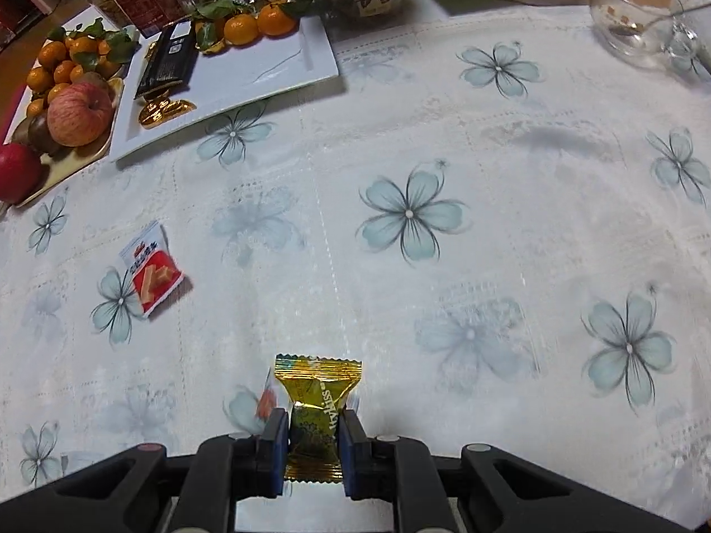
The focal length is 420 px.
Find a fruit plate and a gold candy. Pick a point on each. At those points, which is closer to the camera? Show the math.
Fruit plate: at (242, 76), depth ≈ 37.4 cm
Gold candy: at (316, 384), depth ≈ 14.6 cm
Depths: 14.6 < 37.4
Closer to the camera: gold candy
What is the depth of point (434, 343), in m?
0.258
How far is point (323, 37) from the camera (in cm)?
33.7
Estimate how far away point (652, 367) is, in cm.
20.8
